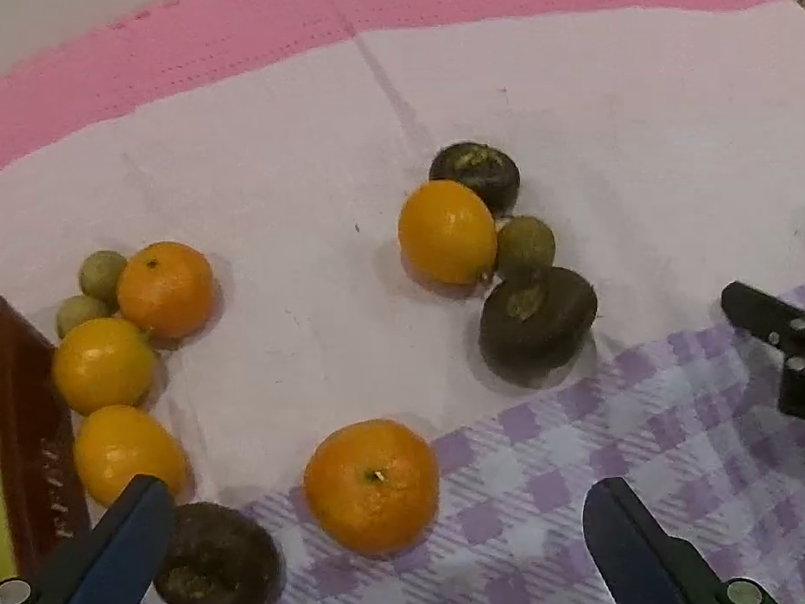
Input: If you kept only the pixel columns with index below width / 2, would the dark brown fruit at column 218, row 562 still be visible?
A: no B: yes
Output: B
Input: Suppose the orange mandarin at column 372, row 486 is pushed on its left side, camera view. Does it slide toward the dark brown fruit at column 218, row 562?
A: yes B: no
Output: B
